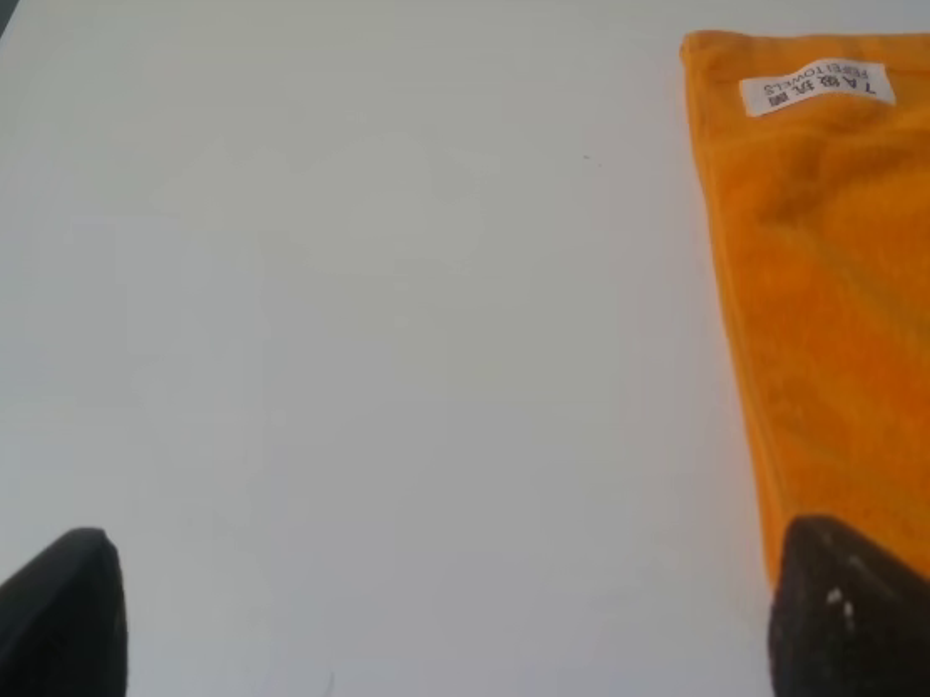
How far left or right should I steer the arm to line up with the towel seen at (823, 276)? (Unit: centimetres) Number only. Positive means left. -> -18.4
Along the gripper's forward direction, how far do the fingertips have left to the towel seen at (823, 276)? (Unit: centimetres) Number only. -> 31.9
